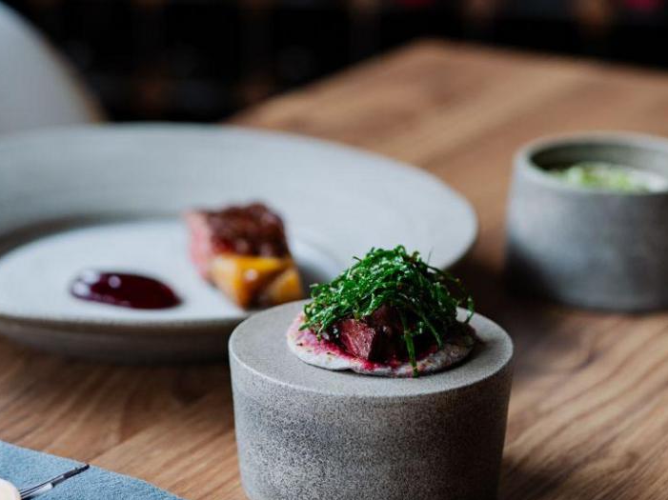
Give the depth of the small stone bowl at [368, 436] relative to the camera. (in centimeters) The depth is 57.8 cm.
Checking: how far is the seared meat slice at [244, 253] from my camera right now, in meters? It's 0.760 m away.
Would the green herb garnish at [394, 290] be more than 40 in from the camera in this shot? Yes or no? No.
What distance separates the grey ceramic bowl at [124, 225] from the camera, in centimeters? About 86.6 cm from the camera.
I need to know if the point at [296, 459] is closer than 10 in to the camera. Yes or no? No.
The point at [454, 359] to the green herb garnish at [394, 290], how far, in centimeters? I'd say 3.1 cm.
